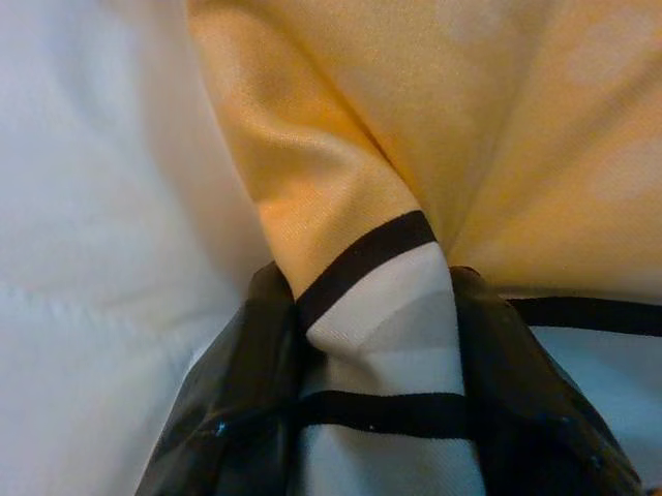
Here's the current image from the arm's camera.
### Estimate the camera's range to point (492, 343). (in cm)
6.2 centimeters.

### What's the depth to point (583, 48)? (in cm)
7.7 centimeters.

### Depth of point (256, 55) from the viewer? (in cm)
7.0 centimeters.

### what's the real distance point (619, 377) to point (583, 48)
(in cm)
6.5 centimeters.

### the depth at point (557, 218)? (in cm)
8.3 centimeters.

### What is the depth value of point (370, 253)? (in cm)
6.7 centimeters.

### What's the distance from my viewpoint to point (541, 178)? (in cm)
8.3 centimeters.

